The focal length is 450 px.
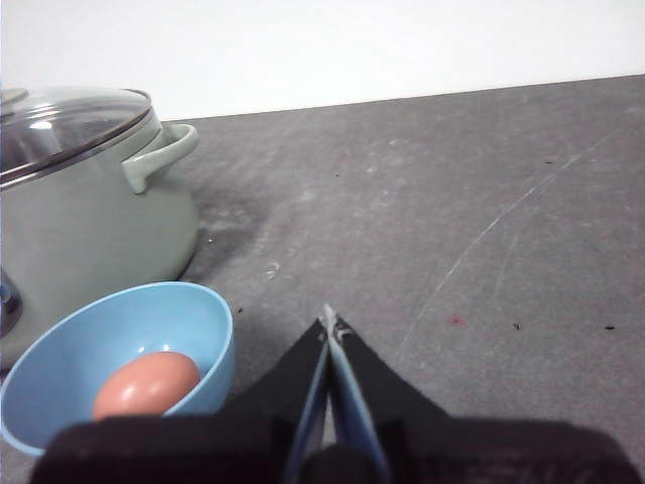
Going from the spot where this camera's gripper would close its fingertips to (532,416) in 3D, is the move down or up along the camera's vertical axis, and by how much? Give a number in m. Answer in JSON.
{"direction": "down", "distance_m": 0.066}

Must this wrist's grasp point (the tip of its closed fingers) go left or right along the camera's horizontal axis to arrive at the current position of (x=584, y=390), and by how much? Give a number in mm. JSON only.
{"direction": "right", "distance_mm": 136}

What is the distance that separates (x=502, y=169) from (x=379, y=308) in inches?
9.50

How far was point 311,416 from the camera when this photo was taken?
96mm

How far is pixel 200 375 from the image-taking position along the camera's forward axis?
0.888 ft

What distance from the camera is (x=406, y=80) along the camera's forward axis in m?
0.73

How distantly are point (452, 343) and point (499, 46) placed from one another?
54.9 cm

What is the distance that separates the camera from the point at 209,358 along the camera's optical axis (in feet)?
0.93

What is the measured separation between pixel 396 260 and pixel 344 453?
0.30 m

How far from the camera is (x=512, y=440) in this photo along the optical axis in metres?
0.06

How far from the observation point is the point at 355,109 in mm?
739

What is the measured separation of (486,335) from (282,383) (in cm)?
22.9

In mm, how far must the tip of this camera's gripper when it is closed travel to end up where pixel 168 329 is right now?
198

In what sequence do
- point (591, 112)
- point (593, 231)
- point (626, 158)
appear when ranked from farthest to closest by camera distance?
point (591, 112)
point (626, 158)
point (593, 231)

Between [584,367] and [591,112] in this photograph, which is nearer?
[584,367]

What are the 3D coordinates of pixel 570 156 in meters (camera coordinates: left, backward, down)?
(-0.250, -0.476, -0.087)

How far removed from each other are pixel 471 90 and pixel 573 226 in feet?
1.35

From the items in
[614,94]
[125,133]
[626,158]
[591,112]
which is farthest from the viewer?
[614,94]

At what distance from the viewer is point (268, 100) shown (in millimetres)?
796

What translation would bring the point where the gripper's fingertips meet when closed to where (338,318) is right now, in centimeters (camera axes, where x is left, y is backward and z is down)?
(-0.2, -0.3, -0.2)

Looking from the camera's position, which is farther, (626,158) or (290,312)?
(626,158)

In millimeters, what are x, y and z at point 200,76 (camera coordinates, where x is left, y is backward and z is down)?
(227, -793, -286)

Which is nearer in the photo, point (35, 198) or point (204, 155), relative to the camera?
point (35, 198)

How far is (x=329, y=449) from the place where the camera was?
76mm

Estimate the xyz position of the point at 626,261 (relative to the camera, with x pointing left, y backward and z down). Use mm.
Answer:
(-212, -327, 15)

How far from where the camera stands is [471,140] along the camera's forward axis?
0.55 m

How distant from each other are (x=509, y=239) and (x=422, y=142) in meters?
0.24
